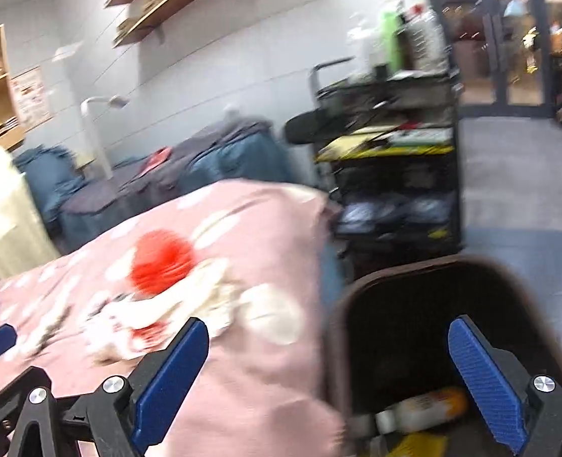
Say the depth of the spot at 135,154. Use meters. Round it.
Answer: 2.3 metres
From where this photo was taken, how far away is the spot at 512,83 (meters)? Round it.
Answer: 2.9 metres
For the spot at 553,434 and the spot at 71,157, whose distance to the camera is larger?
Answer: The spot at 71,157
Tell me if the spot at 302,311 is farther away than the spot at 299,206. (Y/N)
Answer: N
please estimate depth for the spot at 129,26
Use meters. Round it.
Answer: 1.3 metres
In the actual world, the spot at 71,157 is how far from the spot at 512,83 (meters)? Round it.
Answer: 5.1 metres
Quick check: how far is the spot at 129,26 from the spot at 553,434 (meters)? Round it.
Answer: 2.0 metres
